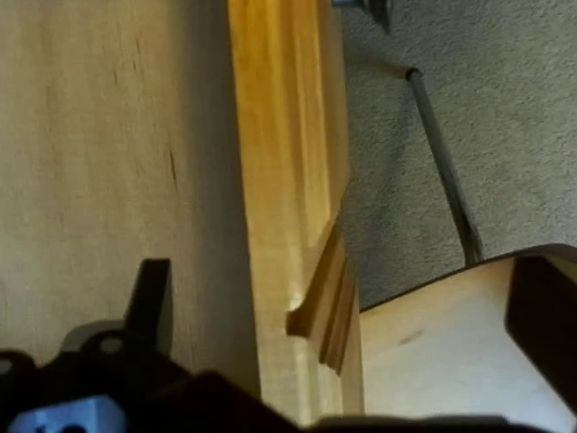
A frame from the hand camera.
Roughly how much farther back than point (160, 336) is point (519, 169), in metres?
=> The gap is 0.698 m.
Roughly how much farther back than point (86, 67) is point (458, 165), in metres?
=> The gap is 0.553 m.
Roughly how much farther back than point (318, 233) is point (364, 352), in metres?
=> The gap is 0.328 m.
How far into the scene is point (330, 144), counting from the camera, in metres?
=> Estimated at 0.183 m.
